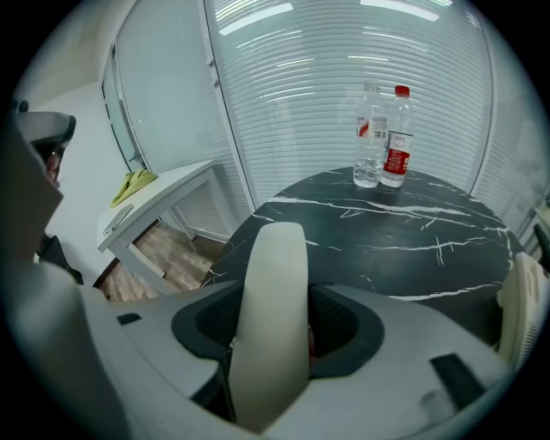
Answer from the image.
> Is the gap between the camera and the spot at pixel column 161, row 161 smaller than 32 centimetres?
no
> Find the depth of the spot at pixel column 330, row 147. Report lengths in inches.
16.5
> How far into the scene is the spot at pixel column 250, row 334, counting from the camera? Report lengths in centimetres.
7.1
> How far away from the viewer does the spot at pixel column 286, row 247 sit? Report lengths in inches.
4.2
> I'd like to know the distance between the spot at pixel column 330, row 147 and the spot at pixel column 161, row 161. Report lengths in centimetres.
118.6
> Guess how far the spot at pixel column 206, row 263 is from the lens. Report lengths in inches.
40.3
